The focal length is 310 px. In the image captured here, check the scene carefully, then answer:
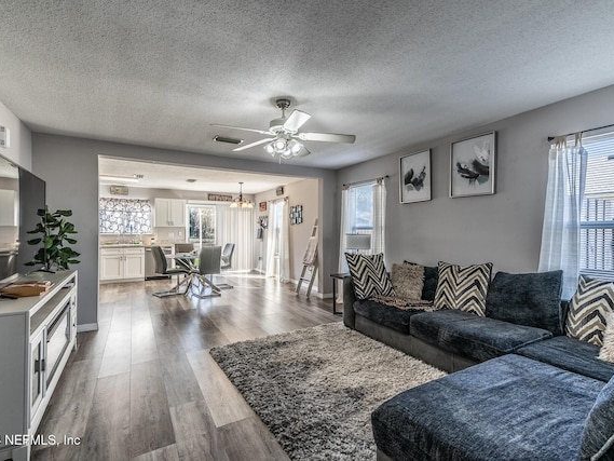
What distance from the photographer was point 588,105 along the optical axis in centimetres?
262

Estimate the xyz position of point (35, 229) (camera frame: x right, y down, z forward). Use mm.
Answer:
(-2551, -11, 2894)

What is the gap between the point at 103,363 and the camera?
285 centimetres

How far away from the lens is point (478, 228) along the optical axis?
3.46m

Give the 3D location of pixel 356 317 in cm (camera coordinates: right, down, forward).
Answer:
(60, 106, 374)

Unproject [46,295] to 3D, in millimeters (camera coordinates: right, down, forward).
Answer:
(-1728, 429, 2051)

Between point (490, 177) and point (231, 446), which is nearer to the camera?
point (231, 446)

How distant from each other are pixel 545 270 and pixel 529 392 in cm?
172

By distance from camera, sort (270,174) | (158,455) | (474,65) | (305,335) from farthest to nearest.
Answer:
1. (270,174)
2. (305,335)
3. (474,65)
4. (158,455)

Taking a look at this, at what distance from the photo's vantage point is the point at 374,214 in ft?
15.8

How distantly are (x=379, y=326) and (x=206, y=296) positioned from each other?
3.49 m

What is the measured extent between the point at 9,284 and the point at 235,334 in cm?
211

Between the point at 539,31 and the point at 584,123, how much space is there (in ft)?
4.42

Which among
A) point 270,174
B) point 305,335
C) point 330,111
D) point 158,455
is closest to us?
point 158,455

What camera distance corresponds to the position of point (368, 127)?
11.4 feet

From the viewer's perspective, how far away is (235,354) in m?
3.00

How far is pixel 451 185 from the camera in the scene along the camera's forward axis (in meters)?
3.73

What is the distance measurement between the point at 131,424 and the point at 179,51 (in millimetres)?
2397

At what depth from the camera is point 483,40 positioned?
1.87m

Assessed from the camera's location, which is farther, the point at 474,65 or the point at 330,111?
the point at 330,111

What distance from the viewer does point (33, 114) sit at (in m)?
3.05

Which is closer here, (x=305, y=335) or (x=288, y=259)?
(x=305, y=335)

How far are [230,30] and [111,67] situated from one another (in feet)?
3.33
